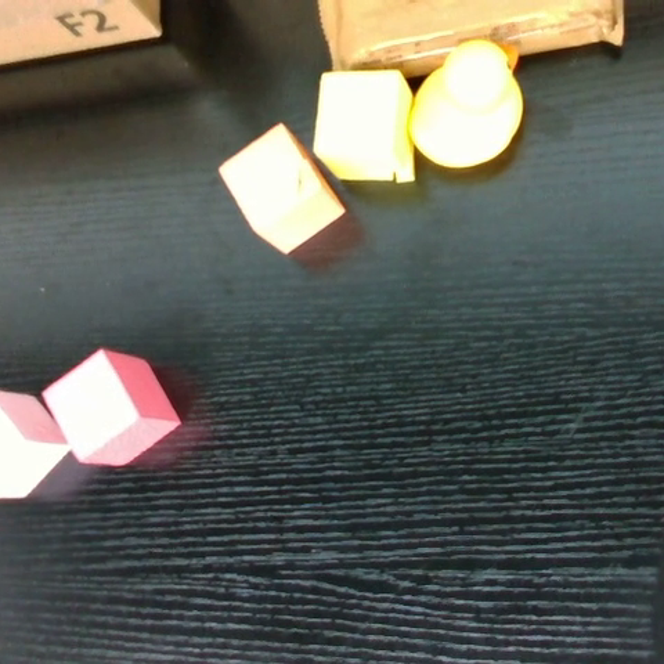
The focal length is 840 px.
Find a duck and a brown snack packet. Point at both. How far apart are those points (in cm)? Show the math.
Duck: pixel (465, 118), depth ≈ 35.9 cm
Brown snack packet: pixel (407, 35), depth ≈ 37.2 cm
Offset in the image plane ≈ 4.7 cm
Depth offset = 37.2 - 35.9 = 1.3 cm
Distance = sqrt(offset in the image plane^2 + depth offset^2) = sqrt(4.7^2 + 1.3^2) = 4.9 cm
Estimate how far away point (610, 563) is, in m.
0.34
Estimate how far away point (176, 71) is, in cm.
43.0
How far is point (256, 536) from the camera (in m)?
0.38
